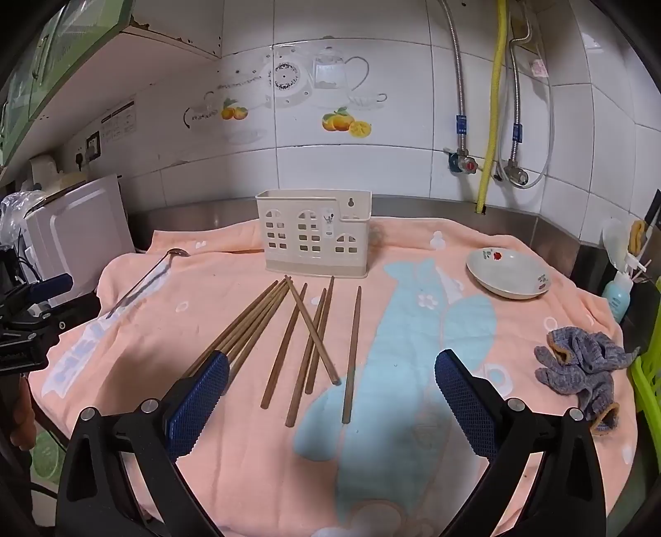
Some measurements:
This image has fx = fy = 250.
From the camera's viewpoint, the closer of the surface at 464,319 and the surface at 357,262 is the surface at 464,319.
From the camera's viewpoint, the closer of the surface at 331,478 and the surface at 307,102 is the surface at 331,478.
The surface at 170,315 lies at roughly 354 mm from the camera.
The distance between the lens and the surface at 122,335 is 305 mm.
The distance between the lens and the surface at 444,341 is 301 mm.
